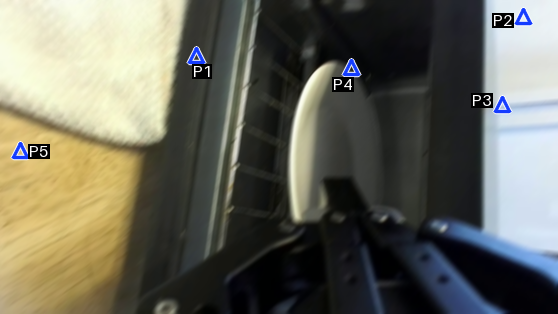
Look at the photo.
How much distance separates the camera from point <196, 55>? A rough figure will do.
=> approximately 0.26 meters
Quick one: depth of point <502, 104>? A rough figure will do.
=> approximately 1.07 meters
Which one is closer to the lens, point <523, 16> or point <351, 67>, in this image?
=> point <351, 67>
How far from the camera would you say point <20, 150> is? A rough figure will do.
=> approximately 0.19 meters
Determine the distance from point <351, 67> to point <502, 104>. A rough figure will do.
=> approximately 0.92 meters
